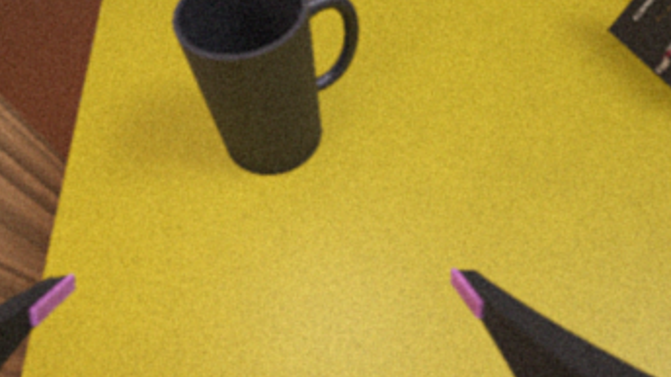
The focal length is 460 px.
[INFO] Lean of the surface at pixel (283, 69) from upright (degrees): 0
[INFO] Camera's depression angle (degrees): 62
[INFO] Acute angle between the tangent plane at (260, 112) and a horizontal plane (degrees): 90
